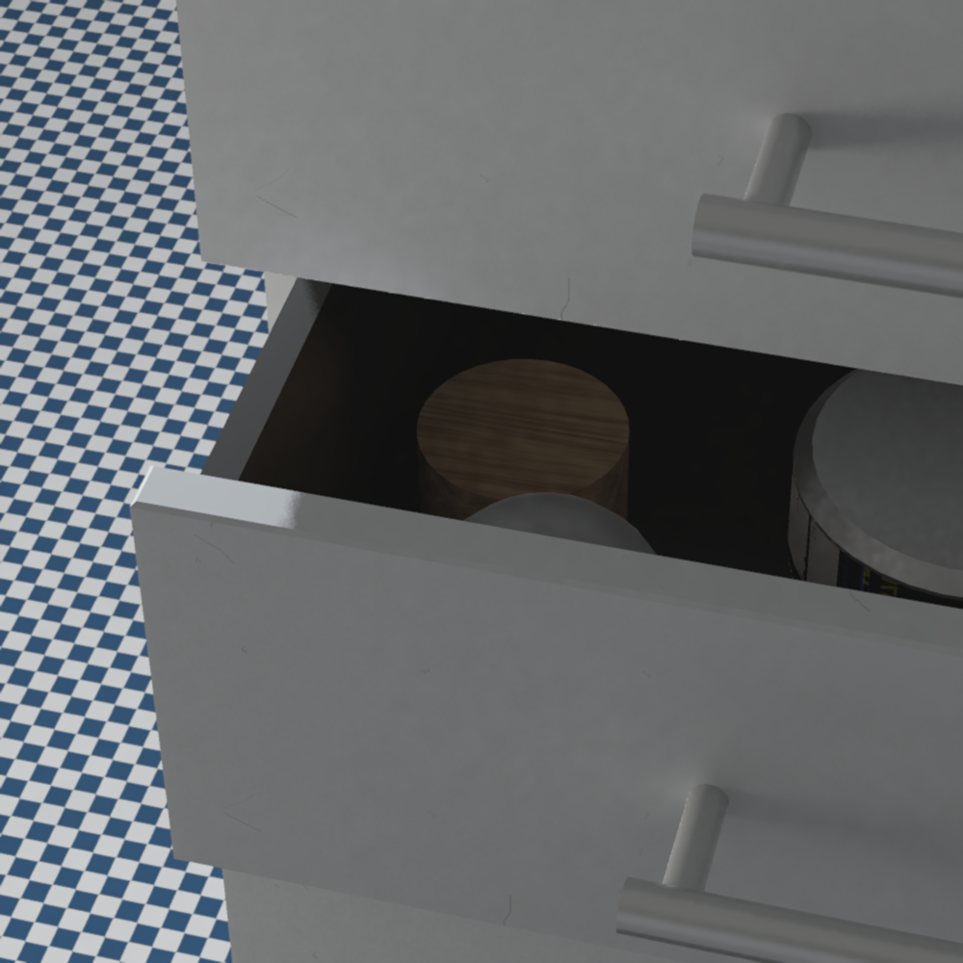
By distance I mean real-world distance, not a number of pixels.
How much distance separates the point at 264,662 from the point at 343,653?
0.058 ft

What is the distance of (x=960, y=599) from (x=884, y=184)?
145mm

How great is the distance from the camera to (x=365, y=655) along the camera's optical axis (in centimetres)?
60.1

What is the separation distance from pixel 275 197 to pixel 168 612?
0.276 feet

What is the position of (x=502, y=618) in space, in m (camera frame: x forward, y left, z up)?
(0.584, -0.004, -0.026)

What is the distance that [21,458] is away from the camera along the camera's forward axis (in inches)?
105.48

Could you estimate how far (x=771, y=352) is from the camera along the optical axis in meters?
0.58

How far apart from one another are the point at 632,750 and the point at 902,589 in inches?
4.00

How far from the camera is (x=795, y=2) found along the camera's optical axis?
1.743ft

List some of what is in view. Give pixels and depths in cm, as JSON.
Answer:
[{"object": "cylinder", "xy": [521, 438], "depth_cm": 71.5}]

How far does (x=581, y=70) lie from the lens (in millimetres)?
553

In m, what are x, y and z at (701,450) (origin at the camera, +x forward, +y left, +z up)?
(0.750, -0.053, 0.008)

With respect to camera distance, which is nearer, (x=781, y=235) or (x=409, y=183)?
(x=781, y=235)

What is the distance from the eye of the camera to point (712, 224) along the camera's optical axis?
0.53 metres

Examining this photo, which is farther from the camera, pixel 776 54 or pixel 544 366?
pixel 544 366

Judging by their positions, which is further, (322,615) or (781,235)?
(322,615)

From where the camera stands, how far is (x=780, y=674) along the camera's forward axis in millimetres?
574

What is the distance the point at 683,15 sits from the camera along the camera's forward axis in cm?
53.9
